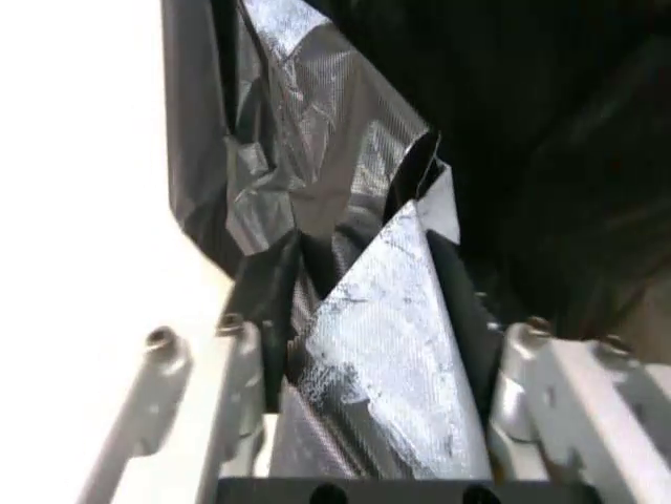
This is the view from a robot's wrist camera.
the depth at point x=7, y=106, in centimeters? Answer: About 18.7 cm.
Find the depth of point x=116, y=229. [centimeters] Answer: About 21.8 cm.
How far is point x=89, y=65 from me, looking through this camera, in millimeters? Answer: About 190 mm.
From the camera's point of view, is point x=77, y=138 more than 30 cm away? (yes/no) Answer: No.
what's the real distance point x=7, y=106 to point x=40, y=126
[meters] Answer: About 0.015 m.
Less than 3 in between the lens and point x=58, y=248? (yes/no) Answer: No.
